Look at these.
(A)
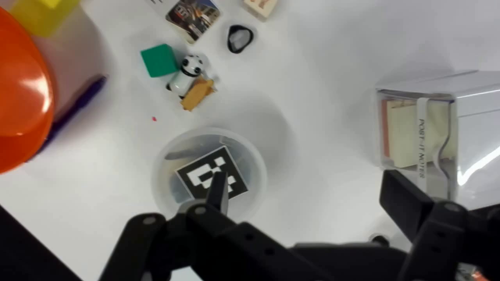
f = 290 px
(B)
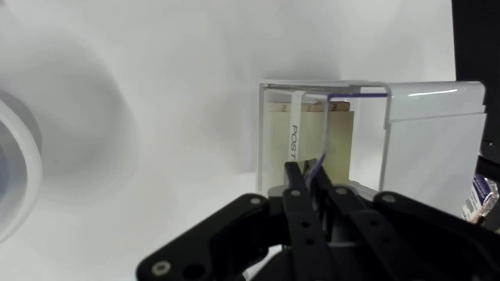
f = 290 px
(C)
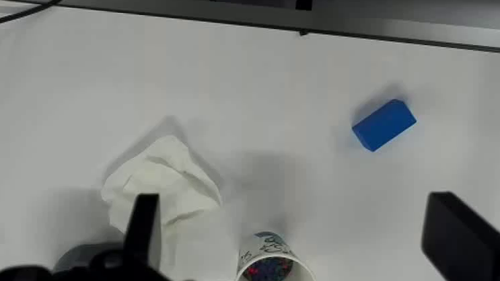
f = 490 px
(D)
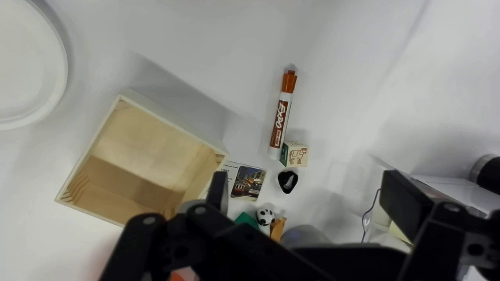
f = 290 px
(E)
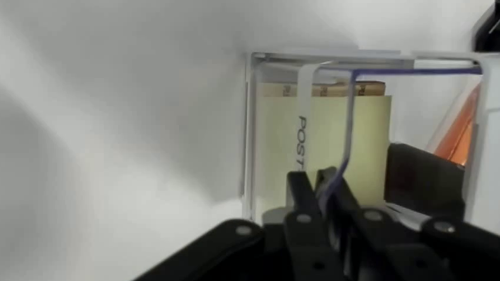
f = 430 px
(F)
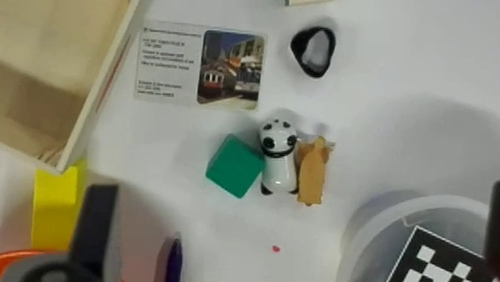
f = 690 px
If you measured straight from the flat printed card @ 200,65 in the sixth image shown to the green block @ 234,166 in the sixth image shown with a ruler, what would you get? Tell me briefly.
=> I'd say 7.4 centimetres.
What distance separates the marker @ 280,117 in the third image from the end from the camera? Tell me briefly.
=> 37.7 centimetres from the camera.
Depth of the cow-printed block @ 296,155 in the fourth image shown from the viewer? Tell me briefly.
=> I'd say 38.6 centimetres.
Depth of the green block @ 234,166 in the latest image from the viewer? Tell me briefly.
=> The depth is 46.0 centimetres.
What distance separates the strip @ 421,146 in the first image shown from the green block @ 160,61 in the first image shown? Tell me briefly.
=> Roughly 28.6 centimetres in a straight line.
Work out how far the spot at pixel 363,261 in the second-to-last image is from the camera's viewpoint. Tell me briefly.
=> It's roughly 12.2 centimetres from the lens.
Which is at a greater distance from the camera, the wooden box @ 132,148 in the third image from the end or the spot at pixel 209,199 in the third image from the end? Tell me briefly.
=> That would be the wooden box @ 132,148 in the third image from the end.
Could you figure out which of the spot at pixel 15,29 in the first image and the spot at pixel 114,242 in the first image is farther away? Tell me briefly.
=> It would be the spot at pixel 114,242 in the first image.
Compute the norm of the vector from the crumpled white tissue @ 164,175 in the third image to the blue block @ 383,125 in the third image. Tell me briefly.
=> I'd say 26.5 centimetres.
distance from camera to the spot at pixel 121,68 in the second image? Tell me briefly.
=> Depth: 24.6 centimetres.
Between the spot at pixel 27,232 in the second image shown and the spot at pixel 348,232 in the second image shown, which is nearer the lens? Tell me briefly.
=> The spot at pixel 348,232 in the second image shown is in front.
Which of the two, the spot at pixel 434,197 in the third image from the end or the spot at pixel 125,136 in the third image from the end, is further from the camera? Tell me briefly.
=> The spot at pixel 434,197 in the third image from the end.
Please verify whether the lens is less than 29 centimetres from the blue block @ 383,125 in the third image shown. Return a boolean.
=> false
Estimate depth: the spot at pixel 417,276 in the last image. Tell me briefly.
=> Estimated at 42.3 centimetres.
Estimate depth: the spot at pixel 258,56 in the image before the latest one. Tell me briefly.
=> Roughly 26.5 centimetres from the viewpoint.
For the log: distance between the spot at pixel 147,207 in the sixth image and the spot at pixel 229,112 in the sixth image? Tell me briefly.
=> Best guess: 9.1 centimetres.
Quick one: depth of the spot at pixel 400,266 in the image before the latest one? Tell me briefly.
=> 9.8 centimetres or so.
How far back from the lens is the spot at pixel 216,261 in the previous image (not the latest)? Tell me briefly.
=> It's roughly 10.5 centimetres from the lens.
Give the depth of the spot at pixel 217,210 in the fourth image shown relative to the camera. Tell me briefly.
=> It's about 11.5 centimetres away.
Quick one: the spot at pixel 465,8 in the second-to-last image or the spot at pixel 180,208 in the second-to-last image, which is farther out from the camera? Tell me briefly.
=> It would be the spot at pixel 465,8 in the second-to-last image.
